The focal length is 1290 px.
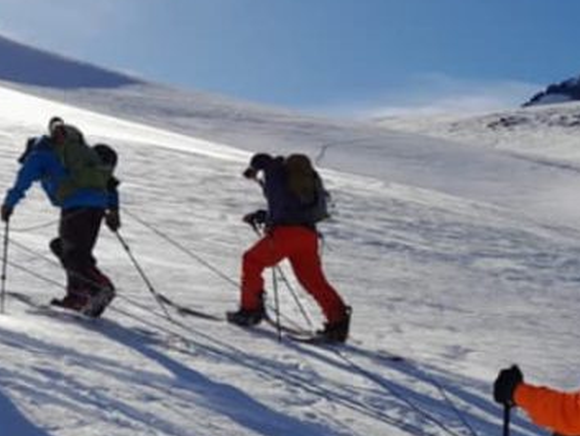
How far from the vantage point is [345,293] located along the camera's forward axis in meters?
12.0

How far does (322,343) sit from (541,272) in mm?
6494

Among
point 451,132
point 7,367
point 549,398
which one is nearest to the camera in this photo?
point 549,398

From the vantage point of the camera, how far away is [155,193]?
16999 mm

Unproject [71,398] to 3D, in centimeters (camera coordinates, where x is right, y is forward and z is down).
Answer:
(-100, 605, 84)

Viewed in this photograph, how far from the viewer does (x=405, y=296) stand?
12234 mm

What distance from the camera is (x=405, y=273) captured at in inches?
538

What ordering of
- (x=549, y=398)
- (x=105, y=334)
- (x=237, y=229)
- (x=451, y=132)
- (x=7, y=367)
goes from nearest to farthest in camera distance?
(x=549, y=398), (x=7, y=367), (x=105, y=334), (x=237, y=229), (x=451, y=132)

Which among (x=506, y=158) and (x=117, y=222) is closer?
(x=117, y=222)

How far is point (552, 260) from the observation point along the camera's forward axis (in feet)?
52.6

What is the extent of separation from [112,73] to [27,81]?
22.9 feet

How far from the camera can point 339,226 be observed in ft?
53.8

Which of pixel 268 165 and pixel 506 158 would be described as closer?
pixel 268 165

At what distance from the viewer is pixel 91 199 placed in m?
9.13

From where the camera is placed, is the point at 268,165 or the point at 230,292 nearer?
the point at 268,165

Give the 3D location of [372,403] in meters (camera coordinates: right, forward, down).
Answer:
(0.47, 7.32, 1.06)

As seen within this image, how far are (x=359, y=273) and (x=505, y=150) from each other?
79.8ft

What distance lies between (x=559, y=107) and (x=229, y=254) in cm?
3410

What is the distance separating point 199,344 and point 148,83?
4002cm

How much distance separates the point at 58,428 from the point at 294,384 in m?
2.18

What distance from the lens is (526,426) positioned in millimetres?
7561

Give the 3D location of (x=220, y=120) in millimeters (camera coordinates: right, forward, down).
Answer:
(-1965, 37354, -2796)

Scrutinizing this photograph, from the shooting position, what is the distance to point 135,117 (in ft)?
116
